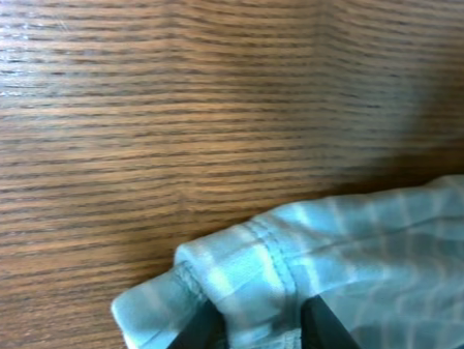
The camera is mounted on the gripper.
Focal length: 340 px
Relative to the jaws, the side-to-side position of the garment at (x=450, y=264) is 2.4 inches right.
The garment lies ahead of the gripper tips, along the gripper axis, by 0.7 inches.
